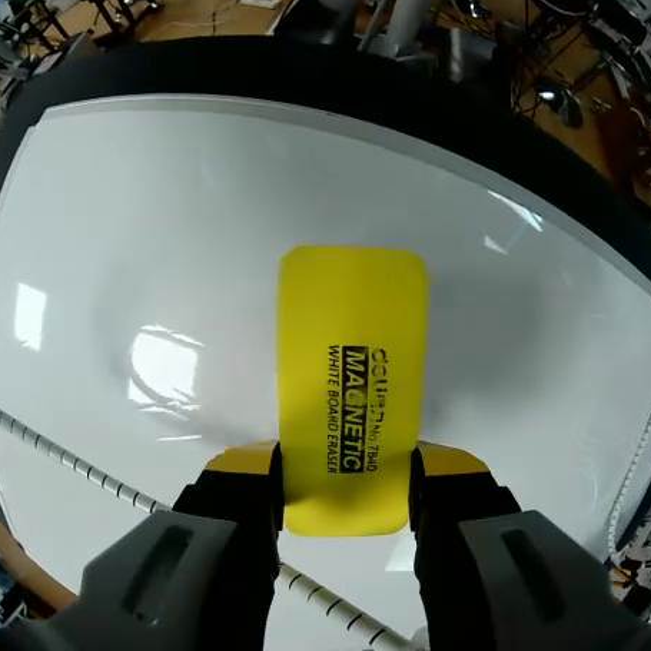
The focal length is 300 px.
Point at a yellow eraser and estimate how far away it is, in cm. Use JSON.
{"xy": [354, 304], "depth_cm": 8.9}
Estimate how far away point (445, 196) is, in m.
0.173
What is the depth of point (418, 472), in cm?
8.2
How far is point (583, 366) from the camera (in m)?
0.186
